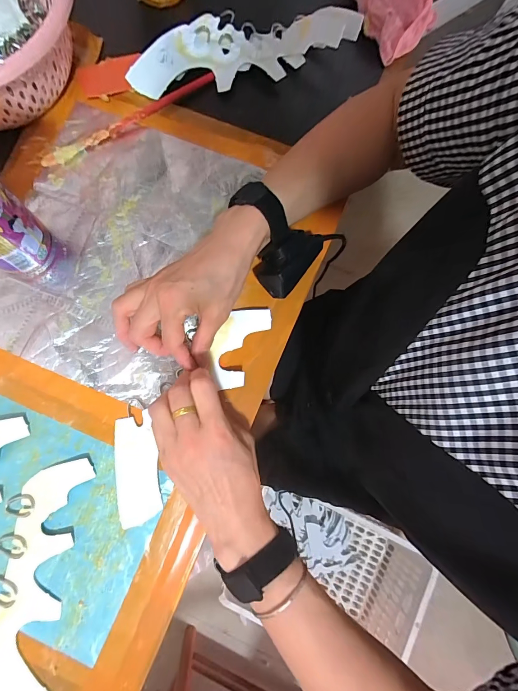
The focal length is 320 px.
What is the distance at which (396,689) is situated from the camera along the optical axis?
0.710ft

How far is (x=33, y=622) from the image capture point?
0.824 feet

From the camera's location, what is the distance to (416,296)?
259mm

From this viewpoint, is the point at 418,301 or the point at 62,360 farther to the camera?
the point at 62,360

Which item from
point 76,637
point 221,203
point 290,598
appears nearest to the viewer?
point 290,598

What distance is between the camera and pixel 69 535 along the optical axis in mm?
271

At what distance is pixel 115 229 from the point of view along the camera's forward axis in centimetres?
33.5

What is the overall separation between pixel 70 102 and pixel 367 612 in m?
1.241

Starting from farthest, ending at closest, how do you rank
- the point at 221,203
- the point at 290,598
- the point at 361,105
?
1. the point at 221,203
2. the point at 361,105
3. the point at 290,598

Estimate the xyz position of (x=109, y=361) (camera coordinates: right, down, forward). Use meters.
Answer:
(-0.151, 0.017, 0.310)

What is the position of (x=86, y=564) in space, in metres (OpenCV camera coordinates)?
(-0.156, 0.196, 0.268)

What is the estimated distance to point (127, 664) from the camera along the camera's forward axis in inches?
9.88

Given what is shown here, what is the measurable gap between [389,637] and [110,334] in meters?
0.945

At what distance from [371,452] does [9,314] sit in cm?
38.5

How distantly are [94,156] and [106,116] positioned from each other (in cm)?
5.6

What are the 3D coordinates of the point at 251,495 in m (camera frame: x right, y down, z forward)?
(-0.008, 0.121, 0.255)

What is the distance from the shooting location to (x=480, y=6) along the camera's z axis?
77.0cm

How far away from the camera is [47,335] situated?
30.4 centimetres

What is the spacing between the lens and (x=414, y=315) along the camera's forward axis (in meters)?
0.258

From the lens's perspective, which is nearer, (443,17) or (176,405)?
(176,405)

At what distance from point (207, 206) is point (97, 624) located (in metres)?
0.414

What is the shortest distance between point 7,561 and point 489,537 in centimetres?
37.5

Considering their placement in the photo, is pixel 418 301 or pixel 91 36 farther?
pixel 91 36
